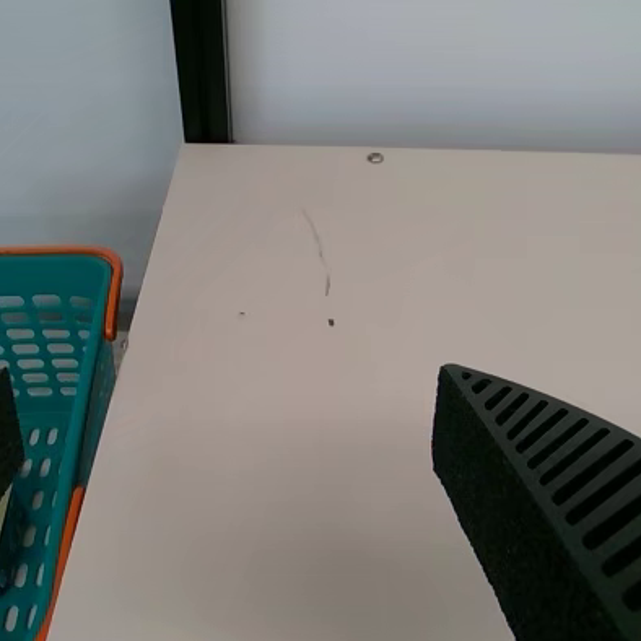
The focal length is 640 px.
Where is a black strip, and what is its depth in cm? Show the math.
Pixel: (196, 98)
Edge pixels: (178, 71), (226, 68)
Size in the image = √((226 - 178)² + (71 - 68)²) = 48 px
True size ≈ 4.0 cm
Depth = focal length · true size / size in the image = 640 · 4.0 / 48 = 53.3 cm
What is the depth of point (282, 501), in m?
0.33
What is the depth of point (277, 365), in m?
0.39
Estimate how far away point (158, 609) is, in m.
0.29
